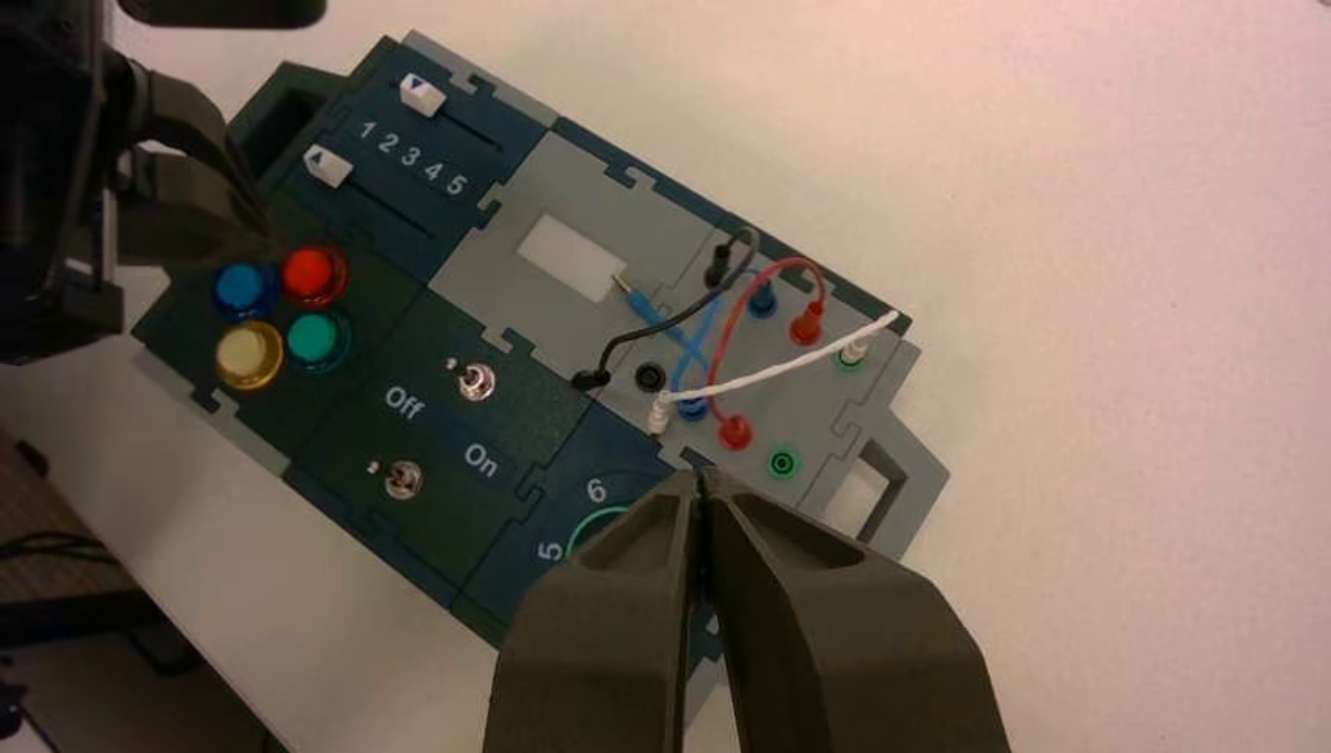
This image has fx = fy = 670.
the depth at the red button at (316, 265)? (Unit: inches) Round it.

12

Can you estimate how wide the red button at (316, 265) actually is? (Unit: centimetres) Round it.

3

